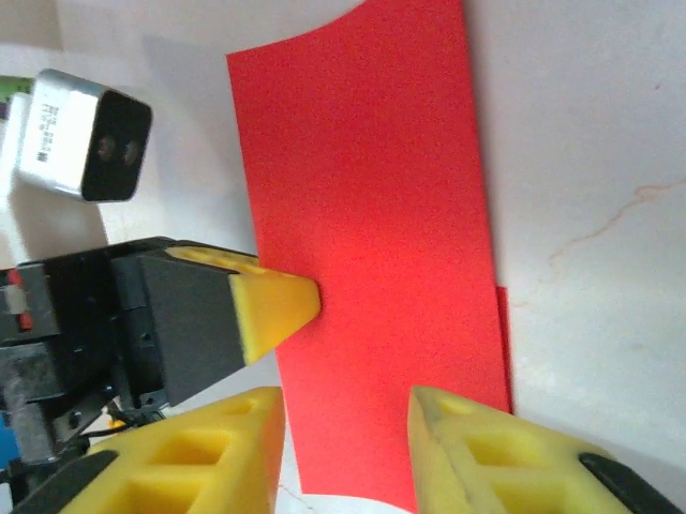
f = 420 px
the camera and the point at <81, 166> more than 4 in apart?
Yep.

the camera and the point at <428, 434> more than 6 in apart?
Nope.

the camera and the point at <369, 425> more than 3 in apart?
Yep.

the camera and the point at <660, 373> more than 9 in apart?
Nope.

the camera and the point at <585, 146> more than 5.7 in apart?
Nope.

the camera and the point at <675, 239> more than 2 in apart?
Yep.

